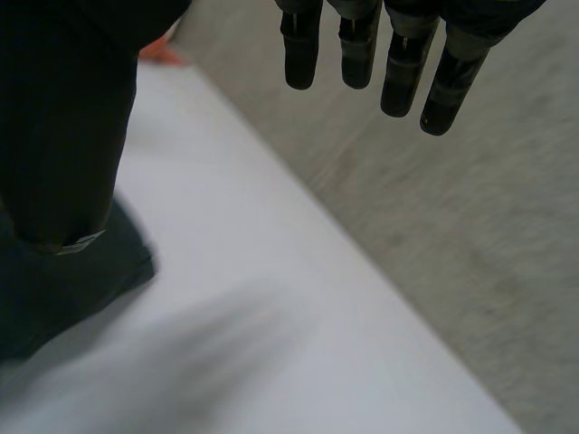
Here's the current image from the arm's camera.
Operator: Of point (488, 118) and point (103, 383), which has the smaller depth?
[1] point (488, 118) [2] point (103, 383)
Robot: [2] point (103, 383)
Operator: Is point (214, 124) at less than 40 cm from the camera?
[1] No [2] Yes
Robot: [1] No
Operator: Does point (174, 335) lie beyond 17 cm of the camera?
[1] No [2] Yes
Robot: [2] Yes
Operator: how far apart point (346, 86) and point (479, 274)
[1] 24.9 cm [2] 14.1 cm [3] 7.9 cm [4] 44.0 cm
Robot: [4] 44.0 cm
Operator: which is nearer, point (479, 274) or point (216, 33)
[1] point (216, 33) [2] point (479, 274)
Robot: [2] point (479, 274)
Operator: how far is it point (216, 33) to point (488, 118)
[1] 37.6 cm [2] 65.6 cm
Robot: [2] 65.6 cm
Operator: Distance of point (346, 86) from the lens?
[1] 130.0 cm [2] 233.4 cm [3] 72.4 cm [4] 419.1 cm
Robot: [3] 72.4 cm
Operator: What is the true 3D distance from point (214, 124) to point (174, 335)?
[1] 112.9 cm [2] 248.1 cm [3] 51.4 cm
Robot: [3] 51.4 cm
